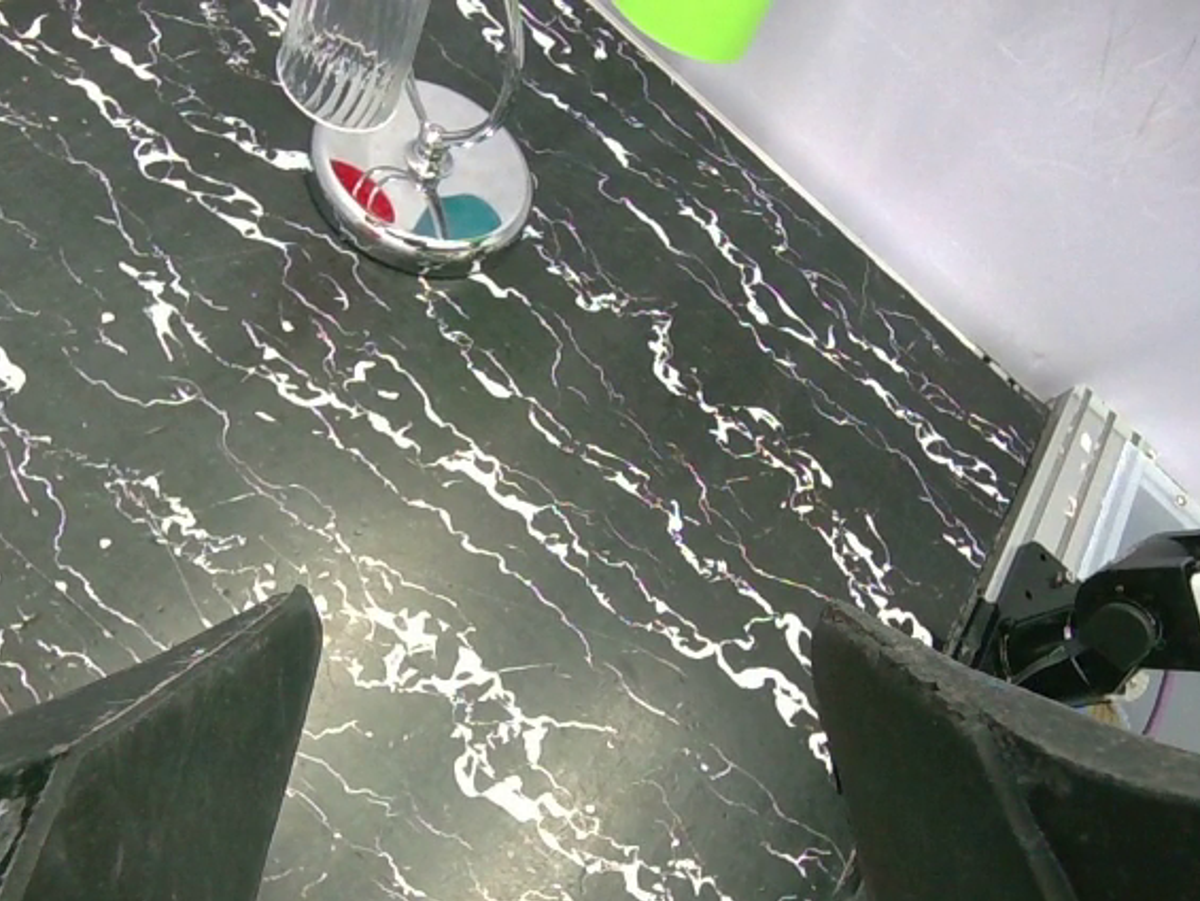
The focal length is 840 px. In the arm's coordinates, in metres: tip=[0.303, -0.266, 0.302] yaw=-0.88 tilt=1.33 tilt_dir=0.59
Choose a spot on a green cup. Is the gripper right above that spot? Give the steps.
Green cup: pixel (701, 37)
Going straight down, the gripper lands at: (337, 795)
Offset right in the picture ≈ 0.102 m
Offset up in the picture ≈ 0.330 m
Picture right, in the arm's axes = (cos(yaw), sin(yaw)) = (cos(-0.88), sin(-0.88)) = (0.637, -0.771)
Picture up, in the arm's axes = (-sin(yaw), cos(yaw)) = (0.771, 0.637)
Move = offset right × picture right + offset up × picture up = 0.102 × (0.637, -0.771) + 0.330 × (0.771, 0.637) = (0.319, 0.132) m
Target = tip + move = (0.303, -0.266) + (0.319, 0.132) = (0.622, -0.134) m
Length of the move = √(0.319² + 0.132²) = 0.345 m
Lined up (within 0.02 m)? 0.345 ≥ 0.02, so no
